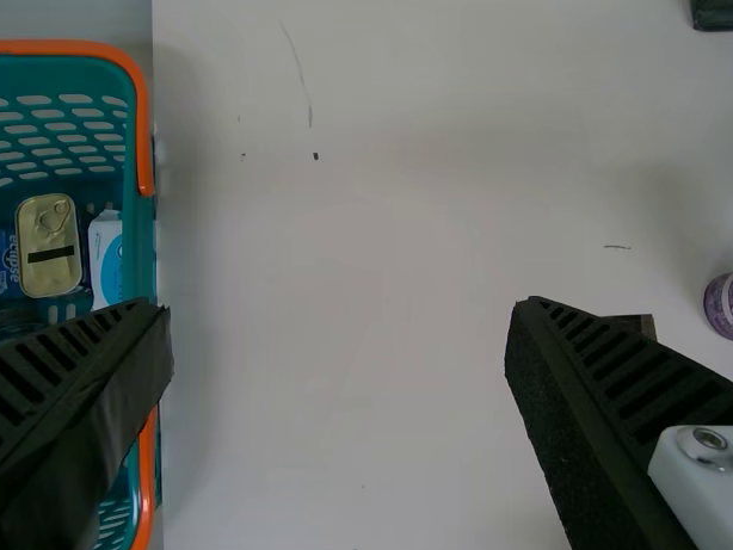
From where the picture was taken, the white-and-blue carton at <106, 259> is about 44 centimeters away.
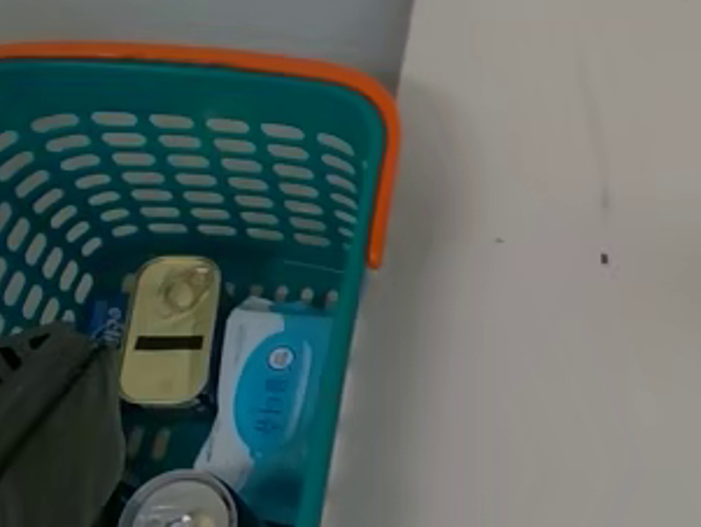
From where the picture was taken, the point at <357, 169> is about 54 centimeters away.
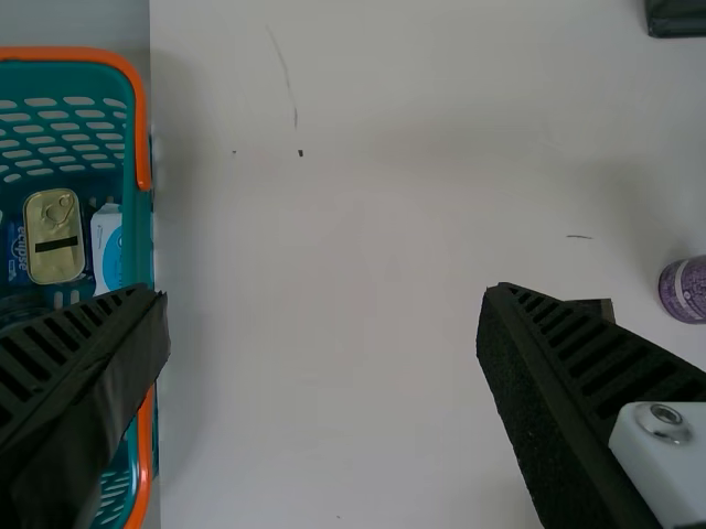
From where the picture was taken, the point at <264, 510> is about 32 centimeters away.
